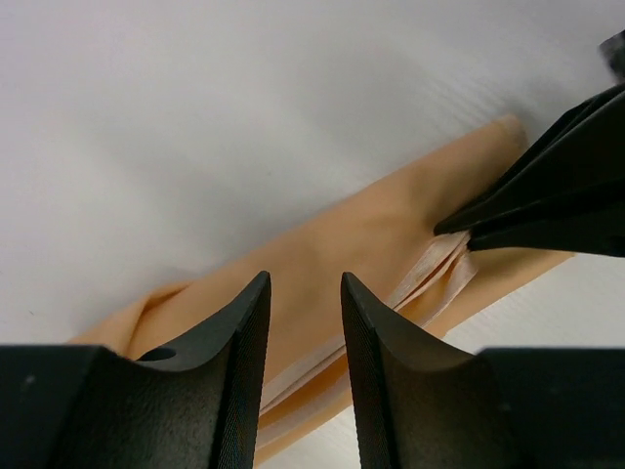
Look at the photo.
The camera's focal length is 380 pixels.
What distance separates the surface at (273, 405) from the camera? Give it in m. Reply in plain English. -> The depth is 0.185 metres.
i need the depth for the surface at (334, 447)
Give it in m. Reply in plain English. -> Approximately 0.199 metres.
depth of the surface at (113, 30)
Give it in m. Reply in plain English. -> 0.198 metres from the camera.
the surface at (362, 114) further than 0.3 metres from cam -> No
What's the depth of the surface at (527, 275) in this frame? Give it in m. Reply in plain English. -> 0.177 metres from the camera.
What distance is the surface at (314, 112) from the camera at? Give it in m. Reply in plain English. -> 0.193 metres from the camera.
